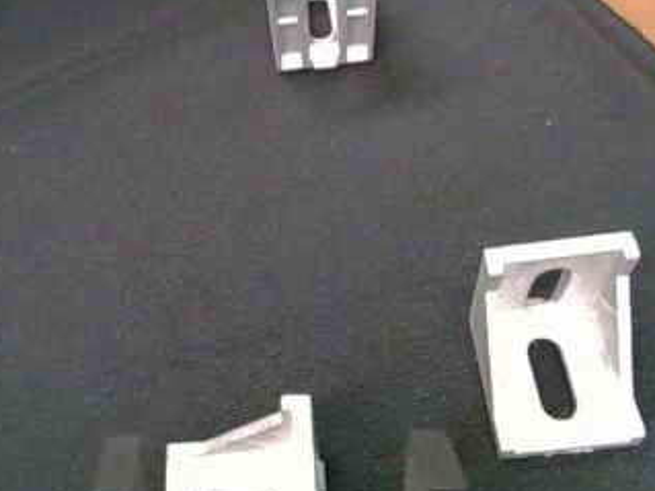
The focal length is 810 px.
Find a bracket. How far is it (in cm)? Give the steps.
Position in the image: (551, 305)
Endpoints: (550, 240), (568, 451)
Span in pixels = √((568 - 550)² + (451 - 240)²) = 212 px
True span ≈ 5.4 cm
Distance = focal length · true span / span in pixels = 810 · 5.4 / 212 = 20.6 cm
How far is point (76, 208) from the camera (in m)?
0.267
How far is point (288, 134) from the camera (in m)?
0.270
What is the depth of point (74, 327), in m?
0.244
